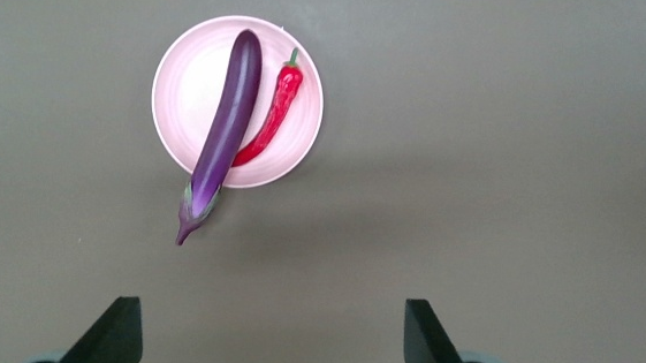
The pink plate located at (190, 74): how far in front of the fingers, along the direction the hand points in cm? 37.4
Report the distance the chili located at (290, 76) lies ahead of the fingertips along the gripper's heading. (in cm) 35.8
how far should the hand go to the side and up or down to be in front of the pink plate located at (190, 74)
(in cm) left by 12.3, up by 10.7
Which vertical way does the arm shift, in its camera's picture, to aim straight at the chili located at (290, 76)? up
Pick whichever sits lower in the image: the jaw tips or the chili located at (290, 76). the jaw tips
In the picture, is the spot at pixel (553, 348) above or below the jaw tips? below
